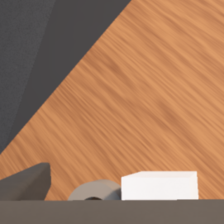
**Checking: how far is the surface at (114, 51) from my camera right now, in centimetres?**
Somewhere near 26.3 cm.

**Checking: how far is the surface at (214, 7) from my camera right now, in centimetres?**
Somewhere near 22.9 cm.

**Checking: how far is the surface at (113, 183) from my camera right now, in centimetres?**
Somewhere near 24.3 cm.

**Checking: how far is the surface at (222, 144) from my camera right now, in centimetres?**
Somewhere near 21.5 cm.

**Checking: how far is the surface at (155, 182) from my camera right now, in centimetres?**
Somewhere near 18.5 cm.

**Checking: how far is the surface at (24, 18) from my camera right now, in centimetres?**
Somewhere near 150.6 cm.

